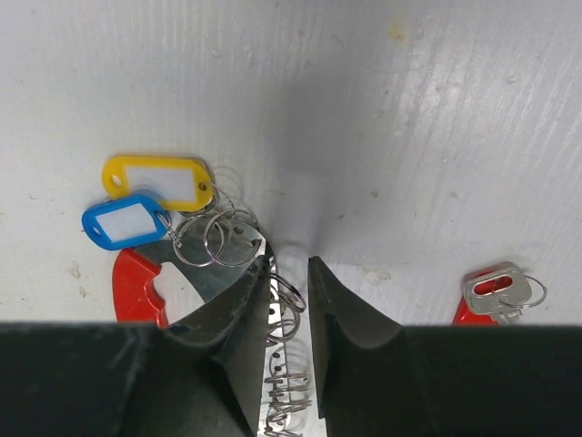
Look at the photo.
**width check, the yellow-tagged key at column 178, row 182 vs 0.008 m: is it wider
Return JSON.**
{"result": true}

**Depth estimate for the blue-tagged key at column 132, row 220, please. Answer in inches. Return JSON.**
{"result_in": 6.1}

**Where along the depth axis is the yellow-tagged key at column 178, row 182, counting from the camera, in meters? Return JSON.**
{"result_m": 0.146}

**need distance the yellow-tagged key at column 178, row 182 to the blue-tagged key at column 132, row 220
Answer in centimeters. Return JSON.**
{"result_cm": 3.0}

